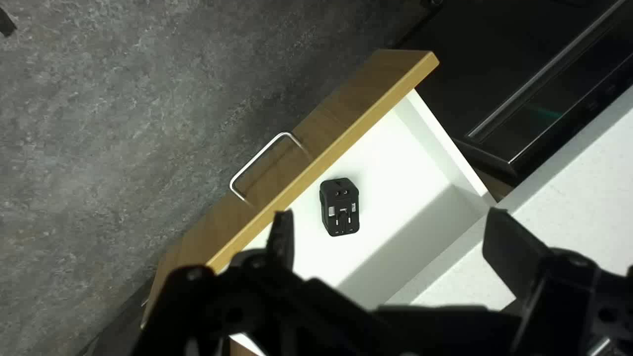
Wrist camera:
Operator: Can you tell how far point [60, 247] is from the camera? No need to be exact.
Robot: 120 cm.
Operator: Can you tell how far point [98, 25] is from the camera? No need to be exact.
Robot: 102 cm.
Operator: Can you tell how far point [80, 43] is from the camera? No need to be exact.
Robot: 102 cm.
